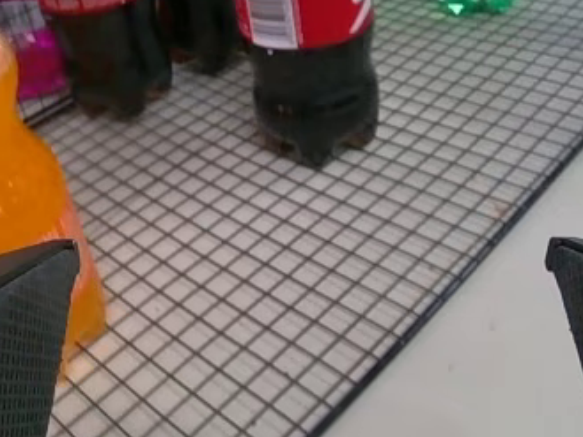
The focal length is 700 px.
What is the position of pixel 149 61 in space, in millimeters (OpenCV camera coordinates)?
(-78, -86, 372)

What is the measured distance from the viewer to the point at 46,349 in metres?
0.089

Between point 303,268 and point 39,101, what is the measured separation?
0.215 meters

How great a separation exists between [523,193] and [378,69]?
0.131m

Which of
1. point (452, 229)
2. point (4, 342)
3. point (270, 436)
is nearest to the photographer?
point (4, 342)

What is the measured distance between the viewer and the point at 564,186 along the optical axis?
0.303 meters

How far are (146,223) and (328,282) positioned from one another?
9.2 cm

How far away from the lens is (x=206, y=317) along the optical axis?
268 millimetres

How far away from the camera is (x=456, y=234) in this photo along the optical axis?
28.8 centimetres

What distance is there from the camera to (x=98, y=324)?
0.855 ft

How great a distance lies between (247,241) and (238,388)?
0.244ft

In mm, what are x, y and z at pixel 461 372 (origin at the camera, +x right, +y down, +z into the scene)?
(57, 52, 238)

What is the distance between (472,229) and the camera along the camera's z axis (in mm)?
289

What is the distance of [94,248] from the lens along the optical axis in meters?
0.304

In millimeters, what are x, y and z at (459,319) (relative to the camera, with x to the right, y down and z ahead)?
(60, 36, 255)

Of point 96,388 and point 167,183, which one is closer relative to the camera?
point 96,388

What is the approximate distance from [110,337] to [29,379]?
0.618ft

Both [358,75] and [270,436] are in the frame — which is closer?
[270,436]

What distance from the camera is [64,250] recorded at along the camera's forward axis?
0.324 ft

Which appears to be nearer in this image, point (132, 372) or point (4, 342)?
point (4, 342)

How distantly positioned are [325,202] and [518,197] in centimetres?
8.2

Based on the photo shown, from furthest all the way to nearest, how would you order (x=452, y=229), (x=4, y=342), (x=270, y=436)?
(x=452, y=229) → (x=270, y=436) → (x=4, y=342)

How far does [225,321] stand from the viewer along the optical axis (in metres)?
0.265
